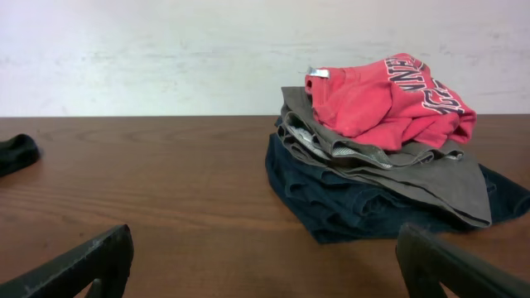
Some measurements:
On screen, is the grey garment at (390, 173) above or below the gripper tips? above
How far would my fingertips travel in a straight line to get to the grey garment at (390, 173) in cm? approx. 24.3 cm
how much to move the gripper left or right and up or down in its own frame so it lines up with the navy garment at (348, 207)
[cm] 9.4 cm right, then 11.3 cm down
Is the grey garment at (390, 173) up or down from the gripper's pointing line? down
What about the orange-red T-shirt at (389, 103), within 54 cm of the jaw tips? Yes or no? yes
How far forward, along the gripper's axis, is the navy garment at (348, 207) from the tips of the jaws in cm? approx. 17.3 cm
